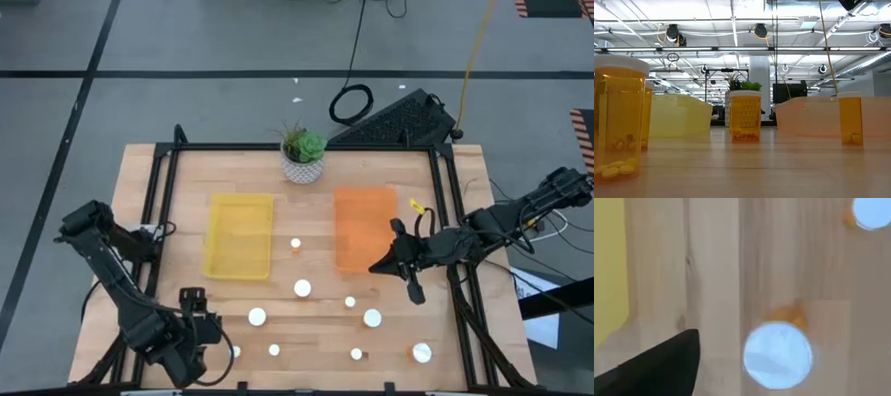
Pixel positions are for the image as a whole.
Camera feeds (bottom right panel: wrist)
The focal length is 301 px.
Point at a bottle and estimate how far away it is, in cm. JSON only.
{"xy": [777, 354], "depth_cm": 19.3}
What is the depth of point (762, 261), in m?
0.250
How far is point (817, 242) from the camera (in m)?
0.243
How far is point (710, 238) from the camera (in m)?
0.252
